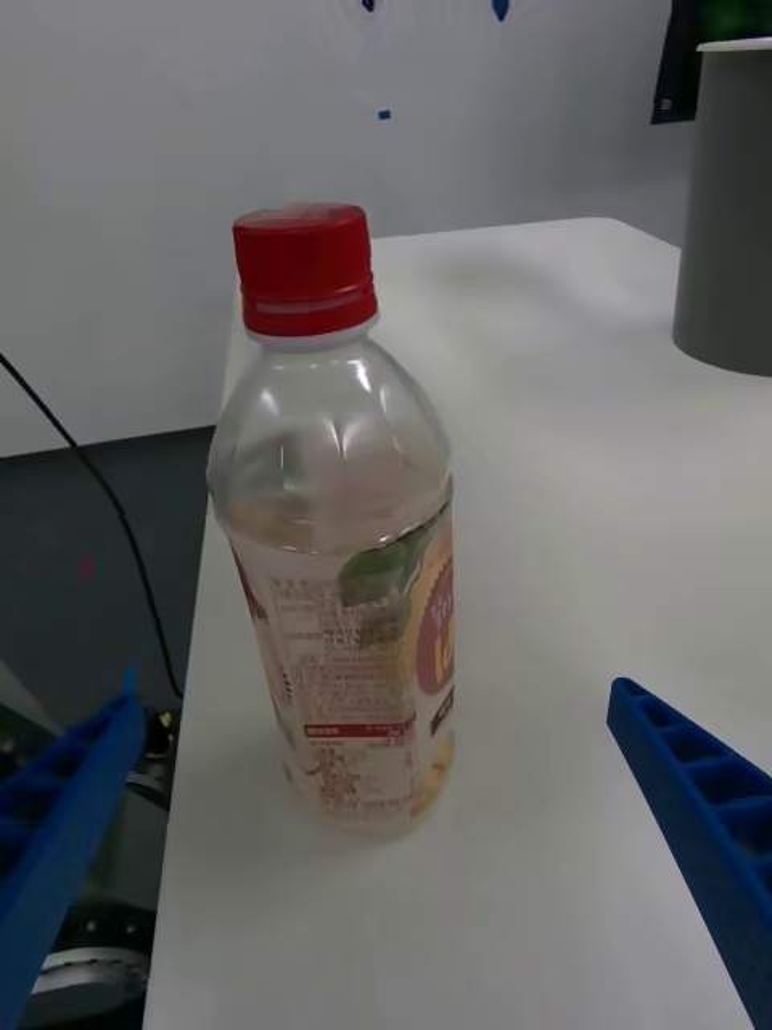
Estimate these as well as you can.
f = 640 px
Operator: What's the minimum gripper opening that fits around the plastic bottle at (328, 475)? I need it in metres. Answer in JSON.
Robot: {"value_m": 0.062}
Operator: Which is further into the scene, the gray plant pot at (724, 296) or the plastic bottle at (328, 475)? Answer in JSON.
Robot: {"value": "gray plant pot"}
